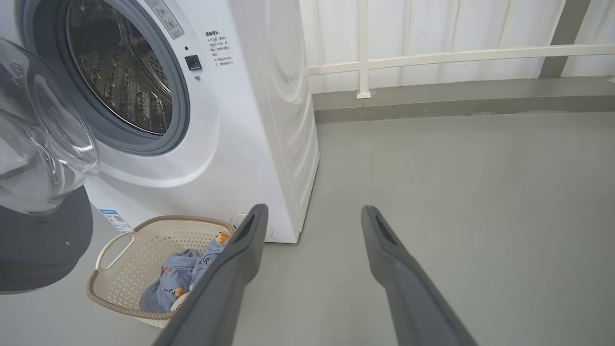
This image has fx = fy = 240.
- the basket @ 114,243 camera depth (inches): 20.7
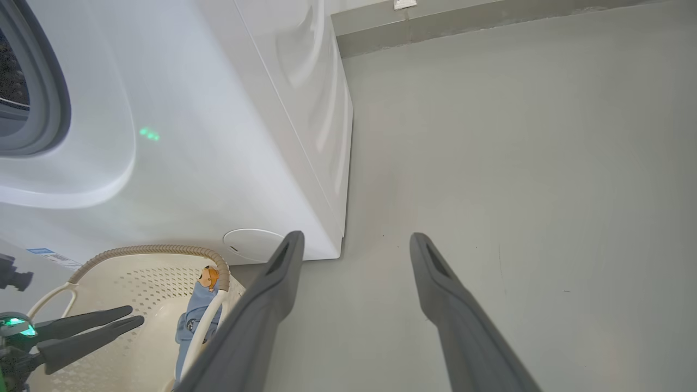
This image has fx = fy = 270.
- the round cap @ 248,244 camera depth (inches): 15.6
